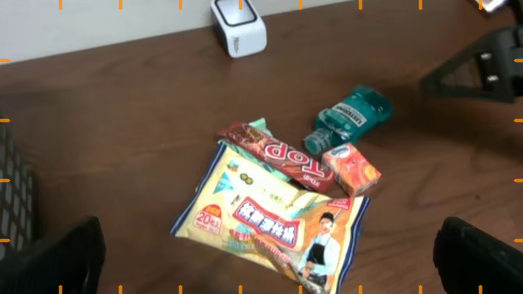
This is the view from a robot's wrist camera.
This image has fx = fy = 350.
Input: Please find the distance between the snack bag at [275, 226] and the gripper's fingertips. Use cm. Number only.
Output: 35.1
